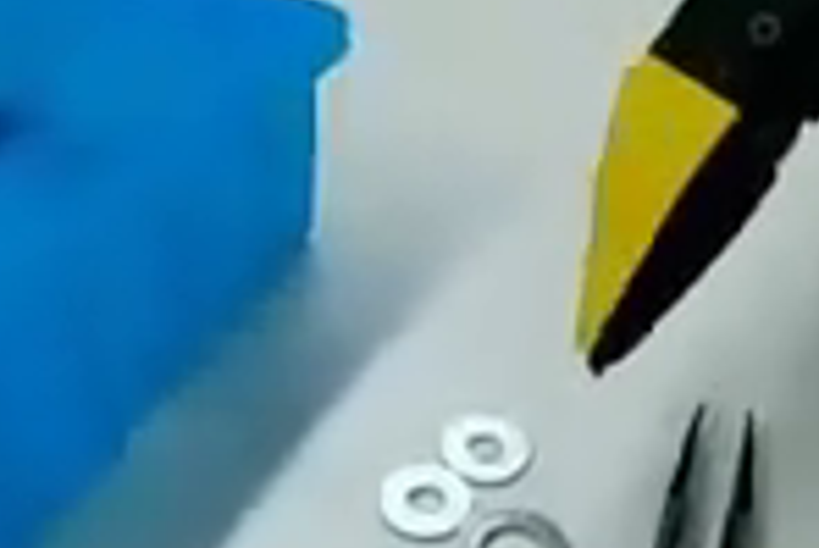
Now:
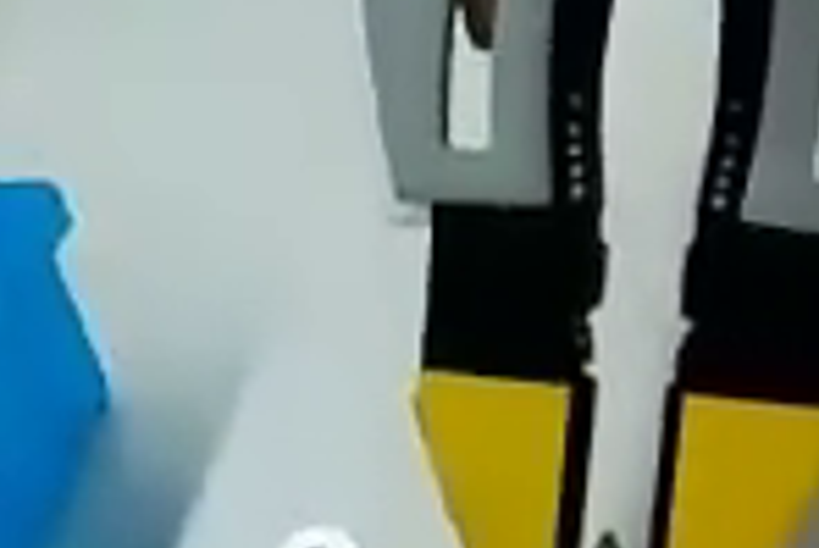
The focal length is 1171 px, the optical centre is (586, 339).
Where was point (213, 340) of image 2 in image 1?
[424, 222]
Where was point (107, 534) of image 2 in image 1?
[272, 362]
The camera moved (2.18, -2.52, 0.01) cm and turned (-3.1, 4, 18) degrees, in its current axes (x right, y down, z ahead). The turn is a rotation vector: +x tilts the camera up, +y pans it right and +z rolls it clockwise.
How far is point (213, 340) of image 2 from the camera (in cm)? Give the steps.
Same point in image 1: (424, 222)
Lens distortion: too large to triangulate
Estimated depth ≈ 25.8 cm
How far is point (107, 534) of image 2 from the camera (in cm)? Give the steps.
Same point in image 1: (272, 362)
Lens distortion: too large to triangulate
Estimated depth ≈ 21.9 cm
